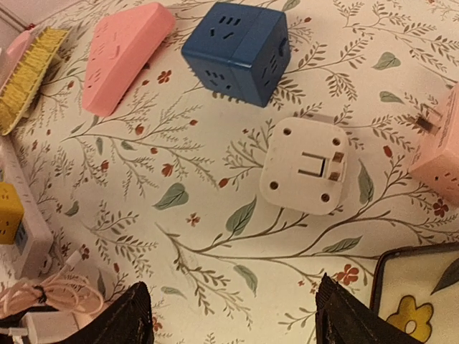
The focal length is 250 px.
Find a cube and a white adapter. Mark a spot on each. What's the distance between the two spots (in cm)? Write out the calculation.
Cube: pixel (237, 50), depth ≈ 14.5 cm
White adapter: pixel (303, 173), depth ≈ 15.9 cm
Offset in the image plane ≈ 9.1 cm
Depth offset = 15.9 − 14.5 = 1.4 cm
Total distance = √(offset in the image plane² + depth offset²) = √(9.1² + 1.4²) = 9.2 cm
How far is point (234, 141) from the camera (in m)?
0.195
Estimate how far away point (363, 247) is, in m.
0.151
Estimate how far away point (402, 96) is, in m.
0.165
